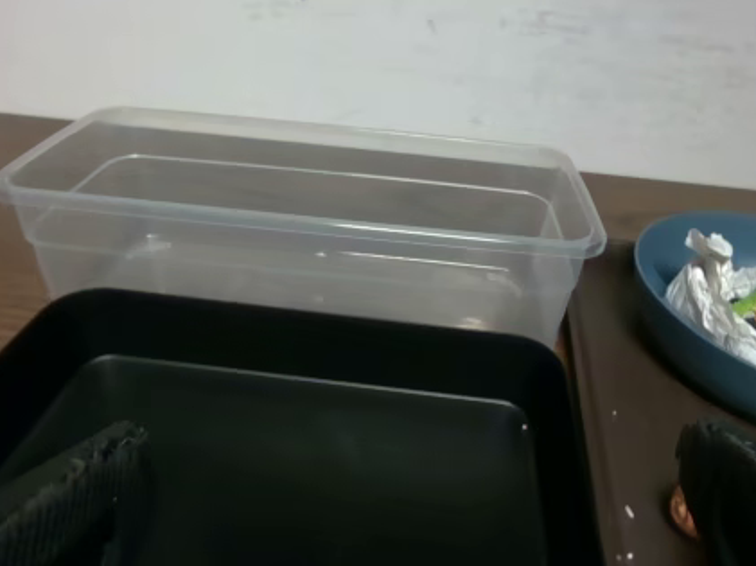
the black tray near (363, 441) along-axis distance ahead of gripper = 6 in
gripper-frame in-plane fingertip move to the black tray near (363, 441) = 1 in to the left; 6 in down
